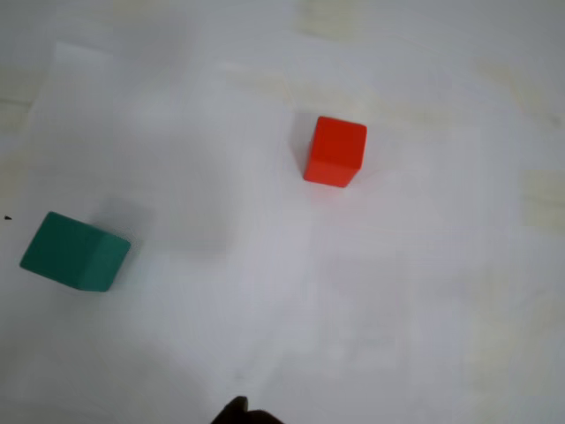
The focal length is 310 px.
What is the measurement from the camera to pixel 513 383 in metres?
0.19

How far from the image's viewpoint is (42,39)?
217 millimetres

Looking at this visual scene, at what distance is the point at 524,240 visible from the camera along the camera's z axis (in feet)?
0.69

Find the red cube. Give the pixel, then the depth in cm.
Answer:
(335, 150), 19.0 cm

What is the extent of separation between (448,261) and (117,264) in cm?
21.0

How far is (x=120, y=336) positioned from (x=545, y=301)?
0.27 m

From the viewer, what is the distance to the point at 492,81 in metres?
0.24

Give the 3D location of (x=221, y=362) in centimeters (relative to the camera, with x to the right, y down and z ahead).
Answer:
(-2.2, 7.7, 18.0)

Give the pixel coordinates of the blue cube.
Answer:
[73, 253]

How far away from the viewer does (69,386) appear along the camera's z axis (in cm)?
17.3

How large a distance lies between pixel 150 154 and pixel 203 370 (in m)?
0.14

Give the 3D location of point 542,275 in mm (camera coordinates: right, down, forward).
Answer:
(193, 29, 206)

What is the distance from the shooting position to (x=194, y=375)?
17.8cm

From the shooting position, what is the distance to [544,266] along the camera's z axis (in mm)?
207

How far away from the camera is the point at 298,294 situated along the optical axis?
0.625 ft

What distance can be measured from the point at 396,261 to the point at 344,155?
0.08 metres
